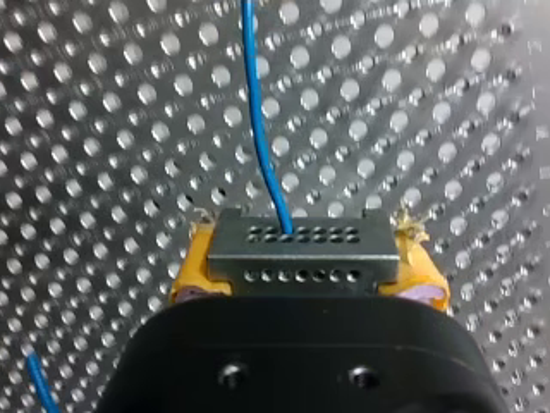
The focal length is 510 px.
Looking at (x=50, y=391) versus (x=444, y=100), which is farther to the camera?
(x=50, y=391)

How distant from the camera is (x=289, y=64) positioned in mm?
246

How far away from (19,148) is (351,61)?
18.7cm

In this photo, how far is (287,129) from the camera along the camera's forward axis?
0.26 m

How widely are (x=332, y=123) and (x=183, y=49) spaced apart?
0.08 meters

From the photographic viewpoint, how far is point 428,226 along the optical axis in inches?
10.40

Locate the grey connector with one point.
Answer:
(299, 250)

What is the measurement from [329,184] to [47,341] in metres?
0.22

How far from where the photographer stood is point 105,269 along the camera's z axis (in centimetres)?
31.3

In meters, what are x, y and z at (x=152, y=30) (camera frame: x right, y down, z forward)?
(-0.059, -0.085, 0.253)

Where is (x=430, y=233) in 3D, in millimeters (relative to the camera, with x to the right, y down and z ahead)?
(81, 14, 266)

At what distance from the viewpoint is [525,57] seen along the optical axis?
8.86 inches

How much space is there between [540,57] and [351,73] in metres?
0.08

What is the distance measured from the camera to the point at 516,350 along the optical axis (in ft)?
0.93

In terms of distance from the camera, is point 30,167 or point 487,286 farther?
point 30,167

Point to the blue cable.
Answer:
(260, 129)

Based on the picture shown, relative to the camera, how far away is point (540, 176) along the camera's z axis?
243 millimetres

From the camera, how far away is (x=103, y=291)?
0.32m
